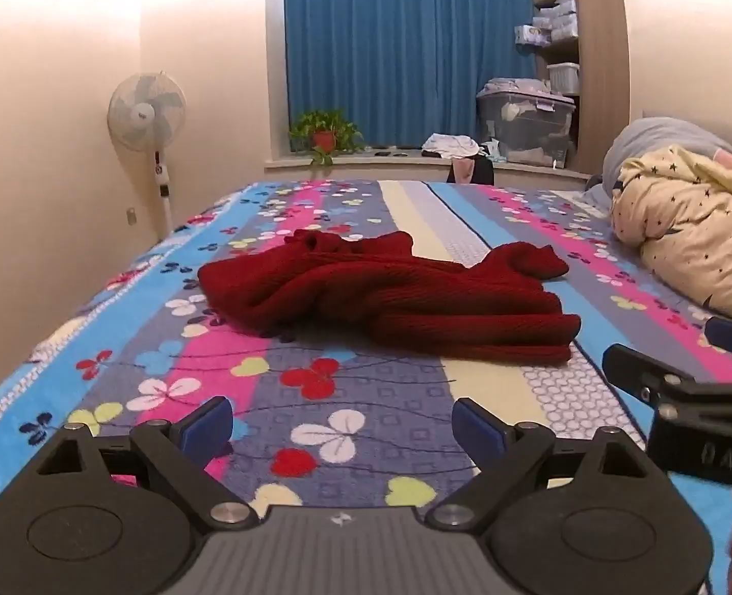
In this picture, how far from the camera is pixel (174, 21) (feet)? 5.0 feet
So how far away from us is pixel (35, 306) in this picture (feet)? 3.4 feet
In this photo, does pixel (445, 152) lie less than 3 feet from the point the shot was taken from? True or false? False
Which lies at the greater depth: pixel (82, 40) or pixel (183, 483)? Pixel (82, 40)
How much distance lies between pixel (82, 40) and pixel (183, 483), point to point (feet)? 6.6 feet
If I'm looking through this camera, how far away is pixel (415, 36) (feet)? 7.2 feet
